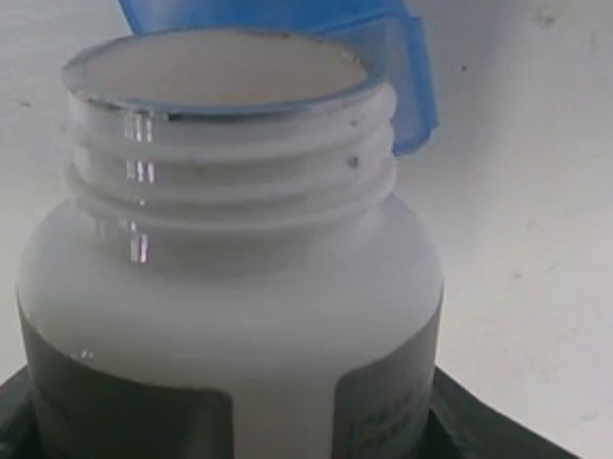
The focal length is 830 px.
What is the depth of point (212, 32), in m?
0.10
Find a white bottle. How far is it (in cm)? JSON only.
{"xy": [233, 286], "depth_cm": 8.5}
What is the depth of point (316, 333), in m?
0.08
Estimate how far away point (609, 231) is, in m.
0.18
